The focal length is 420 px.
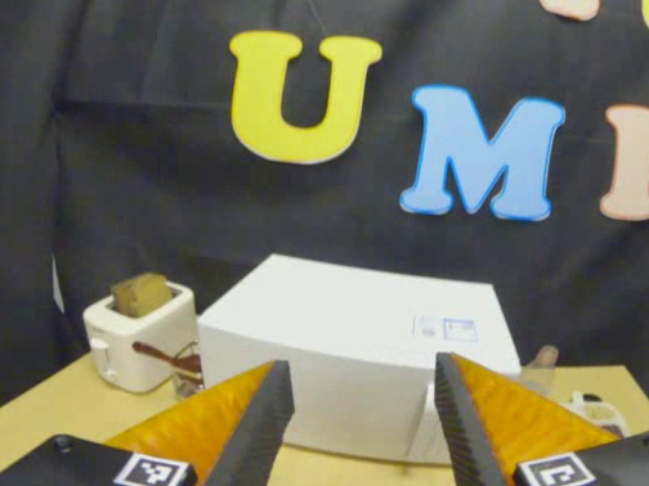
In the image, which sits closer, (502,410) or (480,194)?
(502,410)

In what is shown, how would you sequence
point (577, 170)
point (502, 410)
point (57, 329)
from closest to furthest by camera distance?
point (502, 410), point (577, 170), point (57, 329)

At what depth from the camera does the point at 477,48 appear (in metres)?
0.808

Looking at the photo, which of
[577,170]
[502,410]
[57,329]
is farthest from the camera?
[57,329]

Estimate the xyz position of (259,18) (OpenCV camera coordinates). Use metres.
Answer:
(-0.177, -0.626, 0.874)

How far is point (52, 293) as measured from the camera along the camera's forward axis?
989 mm

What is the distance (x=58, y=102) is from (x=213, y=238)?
2.112ft

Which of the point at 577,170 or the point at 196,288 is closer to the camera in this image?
the point at 577,170

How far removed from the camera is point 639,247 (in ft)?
2.785

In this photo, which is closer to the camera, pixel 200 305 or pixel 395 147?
pixel 395 147

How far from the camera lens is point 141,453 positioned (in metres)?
0.087

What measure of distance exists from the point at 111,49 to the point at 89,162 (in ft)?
1.201

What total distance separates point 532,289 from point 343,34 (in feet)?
2.853

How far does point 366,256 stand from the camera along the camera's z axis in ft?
3.281

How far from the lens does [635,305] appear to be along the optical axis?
88.5 cm

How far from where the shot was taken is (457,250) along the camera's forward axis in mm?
963

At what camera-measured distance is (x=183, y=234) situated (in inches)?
40.05

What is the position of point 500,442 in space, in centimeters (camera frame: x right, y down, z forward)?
(4.2, 6.0, 8.7)

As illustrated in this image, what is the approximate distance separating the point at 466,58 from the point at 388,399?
826 millimetres

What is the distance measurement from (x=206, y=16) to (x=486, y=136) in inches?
31.38

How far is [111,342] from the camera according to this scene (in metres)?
0.640

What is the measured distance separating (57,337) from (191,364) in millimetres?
661

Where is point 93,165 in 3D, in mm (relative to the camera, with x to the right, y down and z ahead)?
(-637, -214, 980)
